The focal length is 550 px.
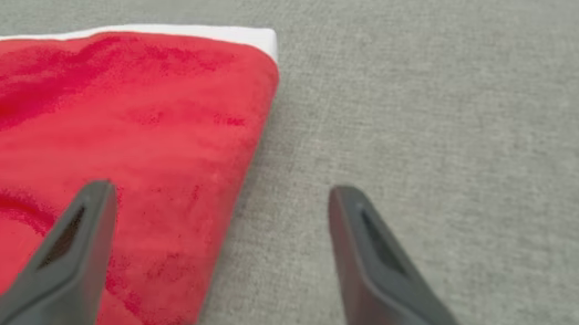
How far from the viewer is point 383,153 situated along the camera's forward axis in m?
0.18

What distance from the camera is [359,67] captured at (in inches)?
8.61

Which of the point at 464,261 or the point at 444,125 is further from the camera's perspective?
the point at 444,125

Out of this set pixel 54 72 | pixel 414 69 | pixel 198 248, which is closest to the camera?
pixel 198 248

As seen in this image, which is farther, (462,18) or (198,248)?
(462,18)

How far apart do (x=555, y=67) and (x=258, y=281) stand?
141 millimetres

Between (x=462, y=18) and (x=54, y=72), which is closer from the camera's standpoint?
(x=54, y=72)

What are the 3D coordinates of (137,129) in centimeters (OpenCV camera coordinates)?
(-4.5, -1.0, 15.7)

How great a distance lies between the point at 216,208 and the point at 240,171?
0.02 meters

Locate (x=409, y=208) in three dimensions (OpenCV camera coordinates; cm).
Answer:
(3.4, 1.3, 16.3)

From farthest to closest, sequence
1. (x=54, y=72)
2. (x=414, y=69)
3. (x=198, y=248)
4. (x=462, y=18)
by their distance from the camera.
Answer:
(x=462, y=18)
(x=414, y=69)
(x=54, y=72)
(x=198, y=248)

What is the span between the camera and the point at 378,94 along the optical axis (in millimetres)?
204

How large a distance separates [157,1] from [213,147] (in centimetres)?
15.7

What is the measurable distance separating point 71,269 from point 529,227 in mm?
124

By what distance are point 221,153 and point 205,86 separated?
31mm

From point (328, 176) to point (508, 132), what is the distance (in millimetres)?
61

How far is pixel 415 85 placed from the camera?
0.21m

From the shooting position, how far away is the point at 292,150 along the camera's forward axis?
18.3 cm

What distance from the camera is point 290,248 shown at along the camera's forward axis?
153mm

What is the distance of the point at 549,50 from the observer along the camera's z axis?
0.22 meters

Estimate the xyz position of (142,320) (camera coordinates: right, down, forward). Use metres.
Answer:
(-0.035, 0.037, 0.125)

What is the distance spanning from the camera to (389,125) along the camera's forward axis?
191 mm

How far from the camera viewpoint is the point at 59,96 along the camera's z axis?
172 millimetres
